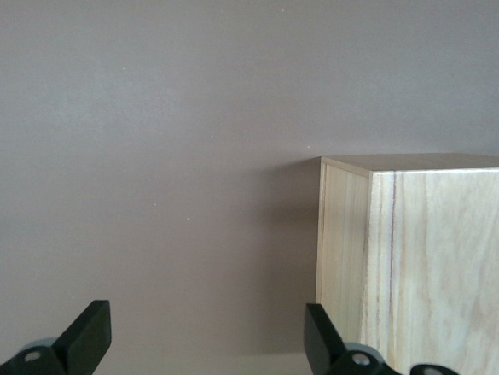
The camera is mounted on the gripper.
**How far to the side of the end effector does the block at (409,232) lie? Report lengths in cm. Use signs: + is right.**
+24.0

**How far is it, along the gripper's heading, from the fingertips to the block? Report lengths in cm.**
25.6

